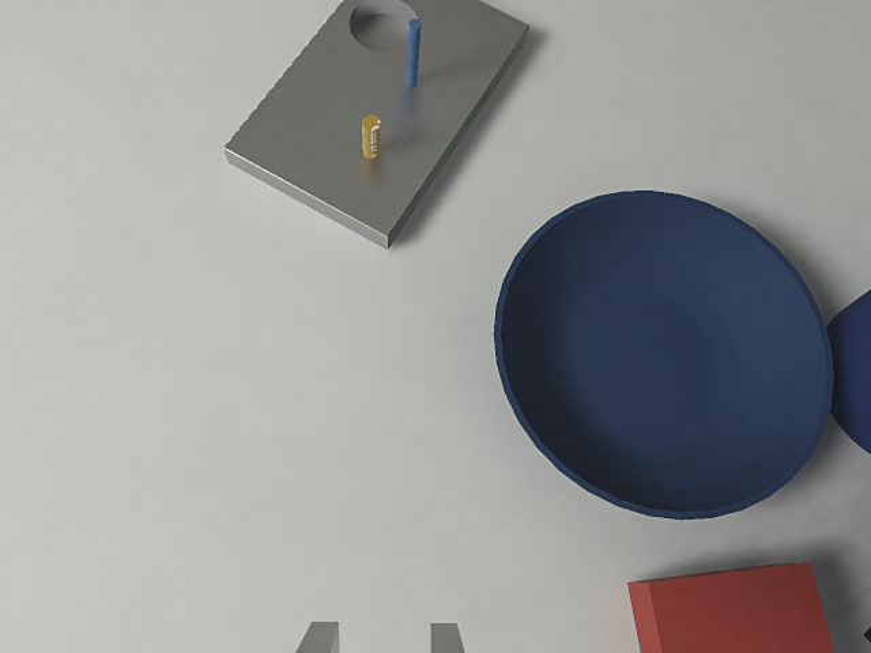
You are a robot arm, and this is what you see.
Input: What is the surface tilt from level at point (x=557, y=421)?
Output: 38 degrees.
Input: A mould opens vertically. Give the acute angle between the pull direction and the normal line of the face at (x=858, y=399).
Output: 86 degrees.
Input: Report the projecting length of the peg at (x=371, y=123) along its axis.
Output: 2.3 cm.
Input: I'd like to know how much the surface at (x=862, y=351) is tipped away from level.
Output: 87 degrees.
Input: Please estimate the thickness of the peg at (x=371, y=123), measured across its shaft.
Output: 0.8 cm.
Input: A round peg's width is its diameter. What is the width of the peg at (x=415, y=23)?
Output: 0.6 cm.
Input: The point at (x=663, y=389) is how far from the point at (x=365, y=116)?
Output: 19.2 cm.
